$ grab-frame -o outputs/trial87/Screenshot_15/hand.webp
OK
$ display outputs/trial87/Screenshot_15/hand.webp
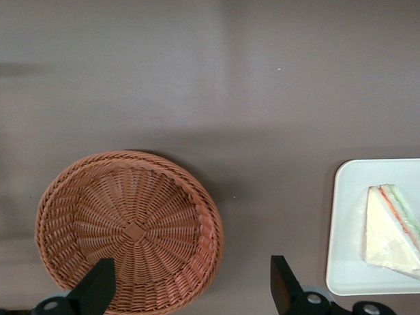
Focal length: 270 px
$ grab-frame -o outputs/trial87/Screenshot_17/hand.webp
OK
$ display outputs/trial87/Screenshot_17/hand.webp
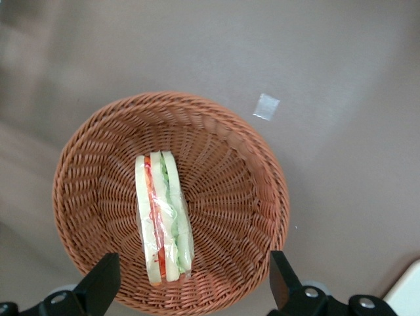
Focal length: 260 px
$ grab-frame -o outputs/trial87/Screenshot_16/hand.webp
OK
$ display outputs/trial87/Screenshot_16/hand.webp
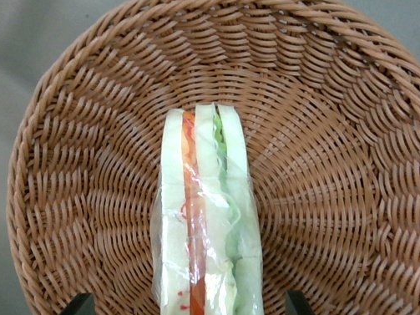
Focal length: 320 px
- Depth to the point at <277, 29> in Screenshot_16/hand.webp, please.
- 203 mm
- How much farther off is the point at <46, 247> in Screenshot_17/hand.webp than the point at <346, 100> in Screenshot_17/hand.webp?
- 63 mm
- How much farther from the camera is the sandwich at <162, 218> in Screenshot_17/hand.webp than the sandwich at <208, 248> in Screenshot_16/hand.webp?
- 125 mm
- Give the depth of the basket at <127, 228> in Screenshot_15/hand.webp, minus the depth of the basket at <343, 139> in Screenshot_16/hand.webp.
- 235 mm
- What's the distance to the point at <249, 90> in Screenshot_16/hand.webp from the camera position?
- 235 mm
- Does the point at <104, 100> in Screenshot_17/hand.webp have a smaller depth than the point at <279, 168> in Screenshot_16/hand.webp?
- no
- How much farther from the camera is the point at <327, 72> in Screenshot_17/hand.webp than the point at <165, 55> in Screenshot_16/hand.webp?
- 96 mm
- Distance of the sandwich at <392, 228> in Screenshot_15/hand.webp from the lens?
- 417 mm
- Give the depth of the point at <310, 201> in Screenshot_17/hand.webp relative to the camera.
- 362 mm
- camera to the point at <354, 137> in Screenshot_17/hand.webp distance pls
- 341 mm
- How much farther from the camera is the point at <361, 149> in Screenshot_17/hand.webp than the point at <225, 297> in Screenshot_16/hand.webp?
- 207 mm
